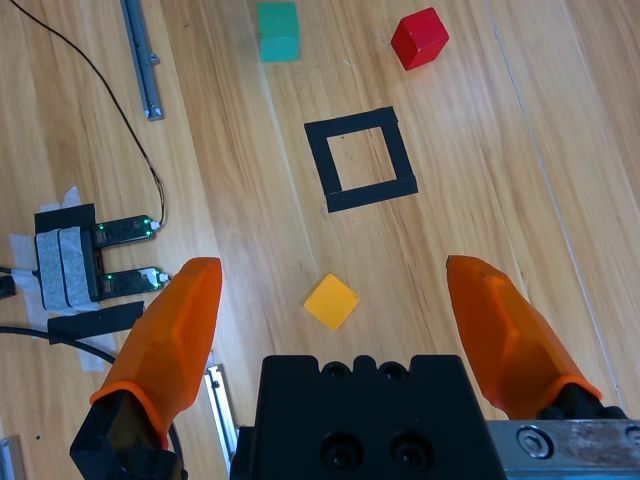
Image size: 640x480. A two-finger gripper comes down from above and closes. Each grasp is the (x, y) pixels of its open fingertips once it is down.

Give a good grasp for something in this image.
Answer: [[306, 282], [353, 321]]

